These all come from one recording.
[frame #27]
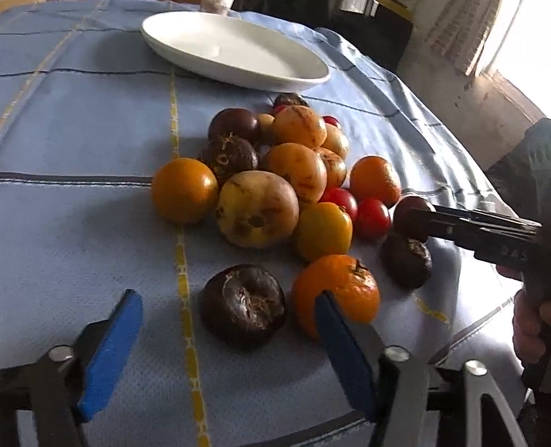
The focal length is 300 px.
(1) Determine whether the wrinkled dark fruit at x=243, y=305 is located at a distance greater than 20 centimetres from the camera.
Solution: no
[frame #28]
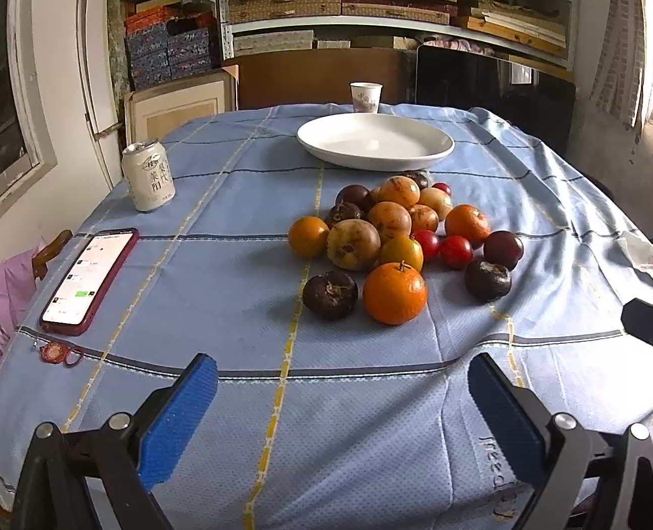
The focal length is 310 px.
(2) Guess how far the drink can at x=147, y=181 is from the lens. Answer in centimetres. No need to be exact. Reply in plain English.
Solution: It's about 34 centimetres away.
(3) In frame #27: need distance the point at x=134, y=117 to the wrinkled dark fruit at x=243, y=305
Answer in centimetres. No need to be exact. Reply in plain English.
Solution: About 18 centimetres apart.
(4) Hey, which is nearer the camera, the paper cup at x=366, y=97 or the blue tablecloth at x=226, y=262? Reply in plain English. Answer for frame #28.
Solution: Pretty sure it's the blue tablecloth.
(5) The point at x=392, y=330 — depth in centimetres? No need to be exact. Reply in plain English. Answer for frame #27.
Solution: Its depth is about 17 centimetres.
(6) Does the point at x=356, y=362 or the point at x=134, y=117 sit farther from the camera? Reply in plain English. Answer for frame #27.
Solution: Looks like the point at x=134, y=117.
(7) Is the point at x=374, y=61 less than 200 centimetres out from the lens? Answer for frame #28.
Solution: yes
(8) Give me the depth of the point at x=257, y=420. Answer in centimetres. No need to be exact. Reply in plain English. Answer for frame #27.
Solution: Approximately 11 centimetres.
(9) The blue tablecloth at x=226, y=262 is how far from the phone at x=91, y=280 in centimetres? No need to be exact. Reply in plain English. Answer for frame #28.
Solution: 16 centimetres or so.
